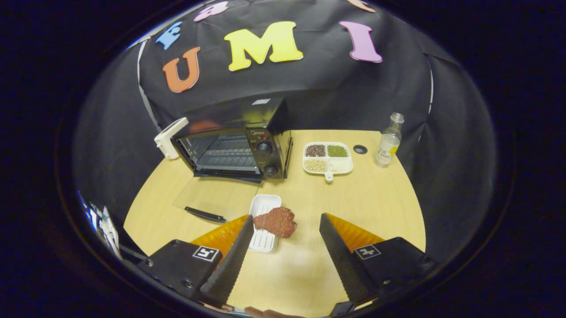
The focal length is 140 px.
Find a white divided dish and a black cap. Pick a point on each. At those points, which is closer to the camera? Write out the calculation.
White divided dish: at (340, 167), depth ~ 38.8 cm
Black cap: at (360, 149), depth ~ 44.3 cm
Comparison: 38.8 < 44.3
Closer: white divided dish
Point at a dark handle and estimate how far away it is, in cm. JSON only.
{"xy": [205, 215], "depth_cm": 27.8}
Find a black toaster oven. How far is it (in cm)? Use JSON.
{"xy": [239, 143], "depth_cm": 48.9}
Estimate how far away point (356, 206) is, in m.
0.296
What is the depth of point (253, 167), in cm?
38.4
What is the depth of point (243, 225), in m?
0.120
